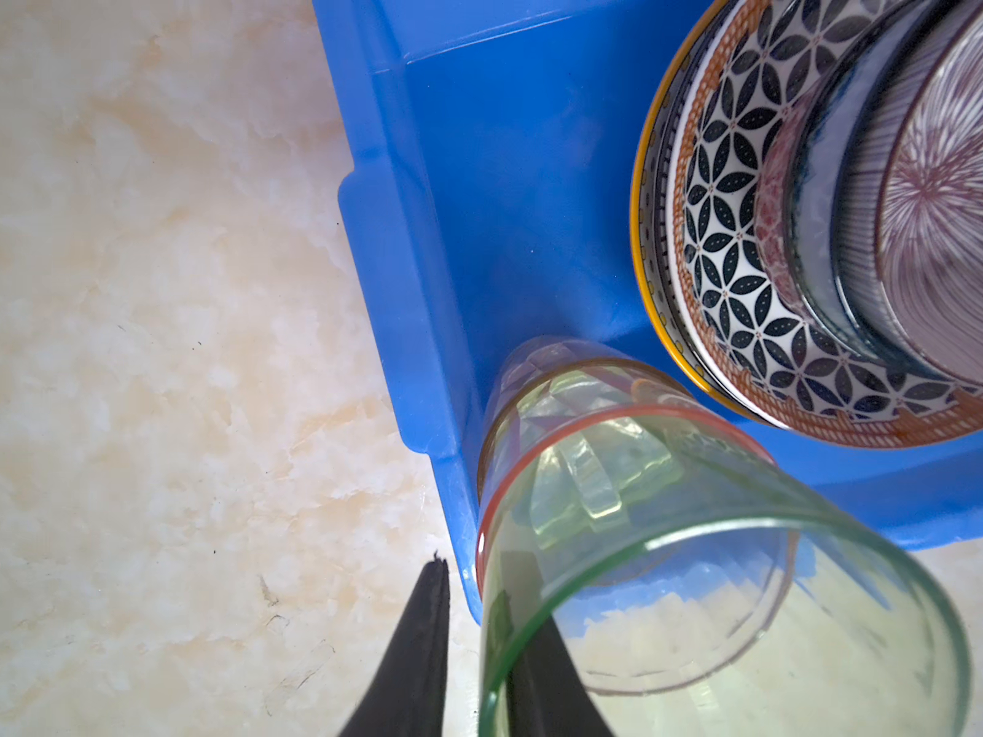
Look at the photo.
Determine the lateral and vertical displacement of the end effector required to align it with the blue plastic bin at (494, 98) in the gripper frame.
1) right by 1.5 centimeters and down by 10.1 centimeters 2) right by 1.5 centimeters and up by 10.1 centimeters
2
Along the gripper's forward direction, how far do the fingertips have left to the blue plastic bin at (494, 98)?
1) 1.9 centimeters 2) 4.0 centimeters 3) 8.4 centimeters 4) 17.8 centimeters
4
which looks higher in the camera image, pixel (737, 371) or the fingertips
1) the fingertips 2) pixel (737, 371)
2
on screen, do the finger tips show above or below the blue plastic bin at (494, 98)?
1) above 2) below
2
